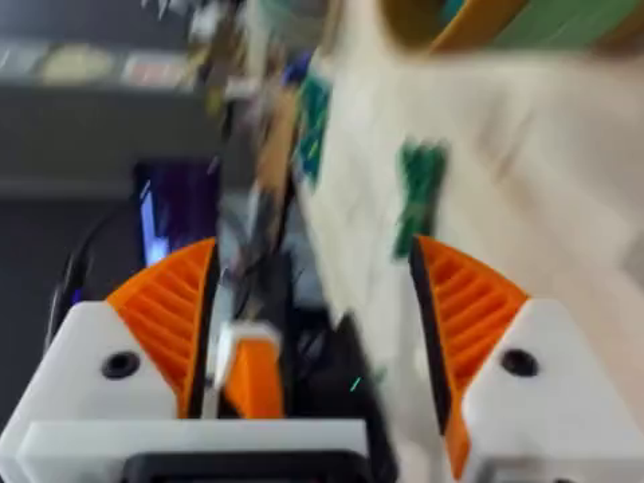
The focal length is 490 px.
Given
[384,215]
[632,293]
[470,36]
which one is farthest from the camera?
[384,215]

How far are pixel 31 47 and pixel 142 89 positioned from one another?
107.5 centimetres

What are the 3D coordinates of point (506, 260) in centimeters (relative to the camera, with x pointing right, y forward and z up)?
(11.8, 31.8, -1.2)

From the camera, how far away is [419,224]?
40.8 centimetres

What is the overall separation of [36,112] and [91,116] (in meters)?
0.343

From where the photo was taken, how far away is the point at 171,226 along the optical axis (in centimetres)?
217.8

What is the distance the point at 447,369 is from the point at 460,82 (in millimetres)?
280

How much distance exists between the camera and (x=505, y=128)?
0.321m

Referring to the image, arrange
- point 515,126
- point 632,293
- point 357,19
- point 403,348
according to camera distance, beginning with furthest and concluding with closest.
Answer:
point 357,19 > point 403,348 > point 515,126 > point 632,293

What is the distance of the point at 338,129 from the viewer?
68.6cm

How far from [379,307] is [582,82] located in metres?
0.319

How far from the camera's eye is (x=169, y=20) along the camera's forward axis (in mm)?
4684

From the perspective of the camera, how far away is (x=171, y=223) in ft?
7.121

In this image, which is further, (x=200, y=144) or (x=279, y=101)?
(x=200, y=144)

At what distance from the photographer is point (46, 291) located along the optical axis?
2764 mm

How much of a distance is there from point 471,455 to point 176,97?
3.464m

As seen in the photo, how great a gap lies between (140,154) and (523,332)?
11.802ft

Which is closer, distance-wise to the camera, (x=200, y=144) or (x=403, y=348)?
(x=403, y=348)

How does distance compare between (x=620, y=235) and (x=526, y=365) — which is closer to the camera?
(x=526, y=365)

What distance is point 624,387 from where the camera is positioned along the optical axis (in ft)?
0.760

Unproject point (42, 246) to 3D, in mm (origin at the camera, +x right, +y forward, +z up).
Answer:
(-1756, 3021, -29)

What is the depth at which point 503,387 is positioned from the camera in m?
0.139

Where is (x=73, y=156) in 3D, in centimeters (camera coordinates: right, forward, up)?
(-173.2, 334.9, 59.4)
